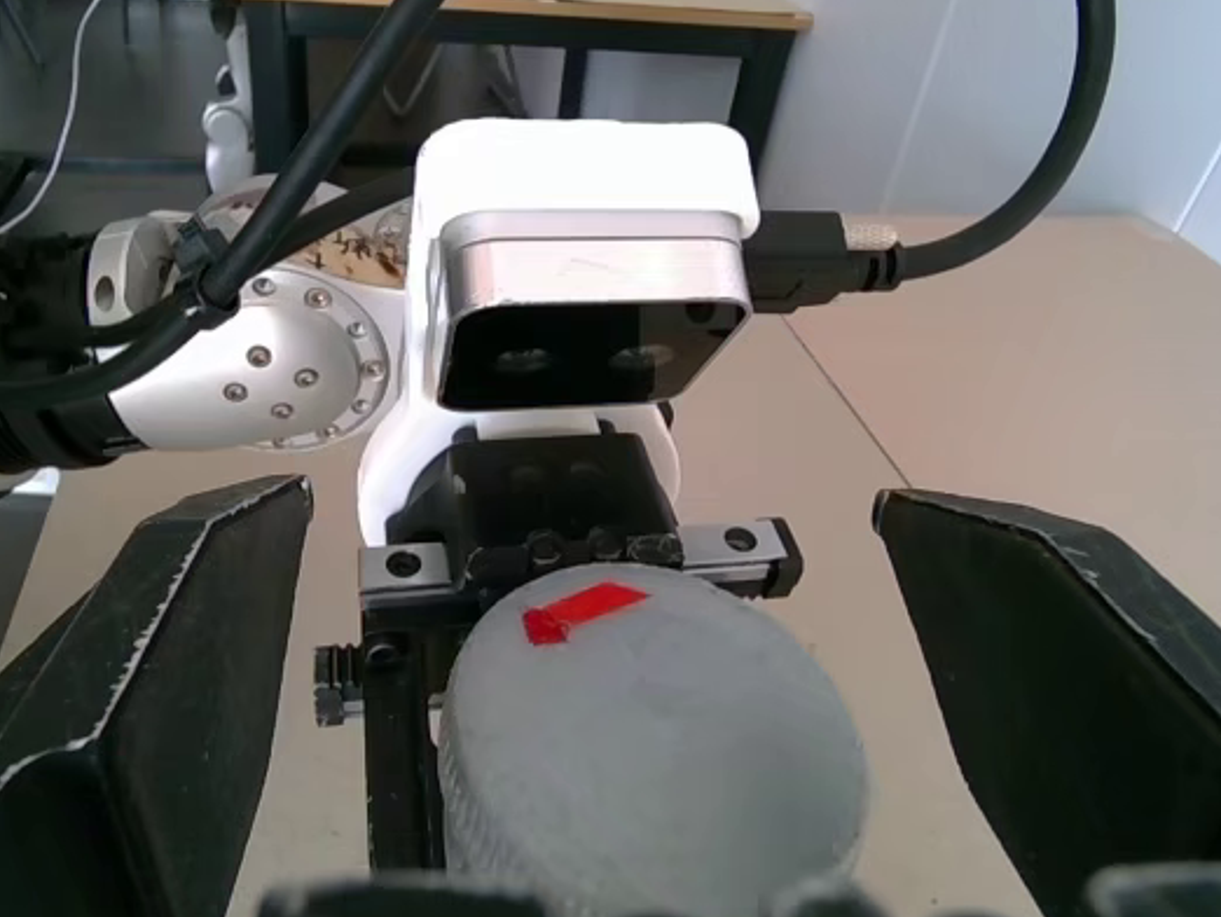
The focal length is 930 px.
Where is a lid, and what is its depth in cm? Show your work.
Position in the image: (651, 735)
Edges: (440, 759), (866, 759)
Size in pixels = 866 - 440 = 426 px
Real size ~ 4.4 cm
Depth = focal length * real size / size in pixels = 930 * 4.4 / 426 = 9.6 cm
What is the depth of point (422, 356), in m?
0.152
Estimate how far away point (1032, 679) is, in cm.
7.7
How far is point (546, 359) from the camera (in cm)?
12.8
